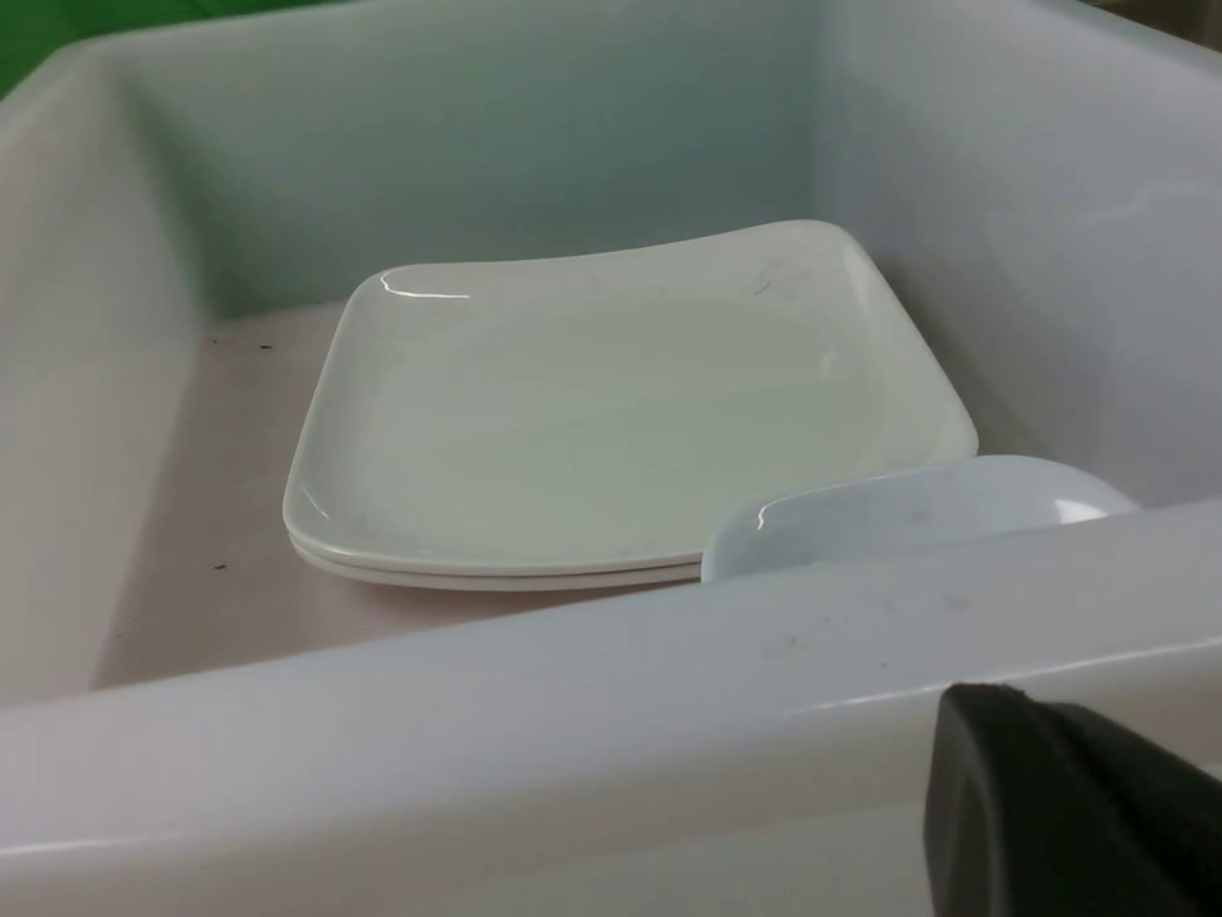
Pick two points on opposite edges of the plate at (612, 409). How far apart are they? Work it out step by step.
Physical size ≈ 24.5 cm
Edges: (297, 450), (946, 376)
Apparent size = √((946 − 297)² + (450 − 376)²) = 653 px
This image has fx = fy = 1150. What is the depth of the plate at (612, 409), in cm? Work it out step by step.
Distance from the camera = focal length × physical size ÷ apparent size = 1150 × 24.5 ÷ 653 = 43.1 cm
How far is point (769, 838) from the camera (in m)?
0.151
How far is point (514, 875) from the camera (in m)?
0.148
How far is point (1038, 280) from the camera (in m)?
0.401
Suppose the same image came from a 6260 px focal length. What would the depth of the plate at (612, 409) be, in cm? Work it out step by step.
Distance from the camera = focal length × physical size ÷ apparent size = 6260 × 24.5 ÷ 653 = 234.9 cm
